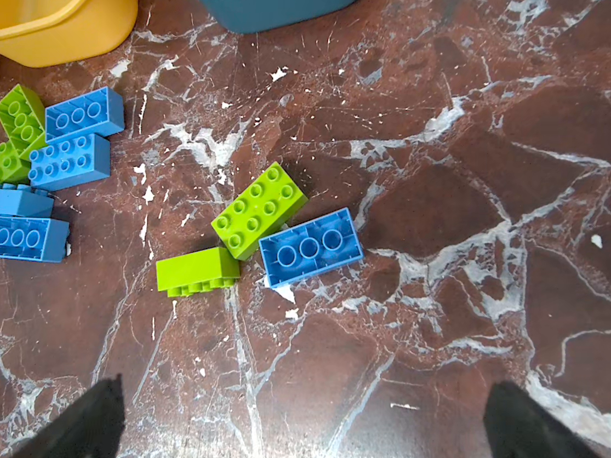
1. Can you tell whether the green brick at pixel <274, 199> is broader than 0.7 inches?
yes
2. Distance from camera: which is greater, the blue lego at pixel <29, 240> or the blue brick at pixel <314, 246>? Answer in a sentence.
When the blue lego at pixel <29, 240> and the blue brick at pixel <314, 246> are compared by camera distance, the farther is the blue lego.
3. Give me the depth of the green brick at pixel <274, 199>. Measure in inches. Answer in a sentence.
The green brick at pixel <274, 199> appears at a camera distance of 10 inches.
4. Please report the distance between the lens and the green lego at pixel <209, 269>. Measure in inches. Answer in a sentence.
The camera sees the green lego at pixel <209, 269> at a depth of 10 inches.
